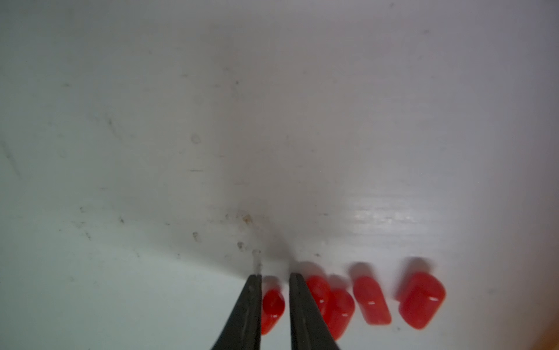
In terms of distance from the camera, does the spot at pixel (344, 122) exceed the spot at pixel (138, 192)?
no
the depth at the spot at pixel (60, 142), in centimetres? Reply in plain English.
The spot at pixel (60, 142) sits about 8.1 cm away.
How far is the spot at pixel (494, 156) located from the spot at pixel (138, 192), in centimetres? Reply in plain English.
13.6 cm
Quick check: how far is the spot at pixel (343, 88) from the spot at pixel (344, 122), in centimetres? Reply in plain English.
They're about 1.0 cm apart.
how far apart the spot at pixel (346, 79) and the spot at pixel (67, 252)
Answer in centimetres. Reply in plain English.
About 15.6 cm.
I need to know which of the spot at pixel (67, 252) and the spot at pixel (343, 88) is farther from the camera. Reply in plain English.
The spot at pixel (67, 252) sits farther back.
Say the depth of the spot at pixel (494, 156). Answer in centimetres. Reply in plain English.
6.5 cm, roughly.
